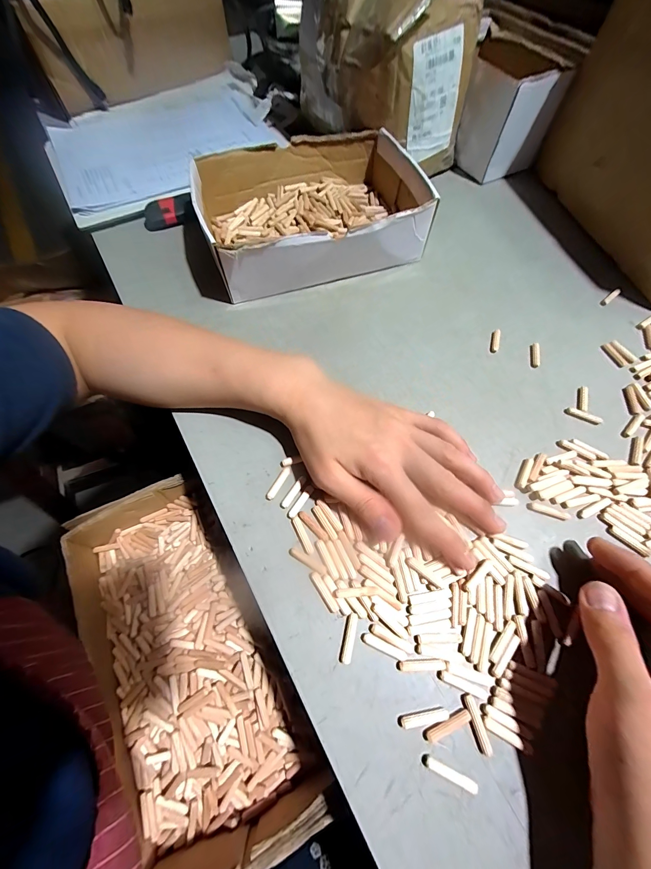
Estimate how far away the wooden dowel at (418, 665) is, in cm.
20.9
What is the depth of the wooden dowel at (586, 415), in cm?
29.1
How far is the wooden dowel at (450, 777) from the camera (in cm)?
18.7
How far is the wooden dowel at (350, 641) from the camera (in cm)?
21.7
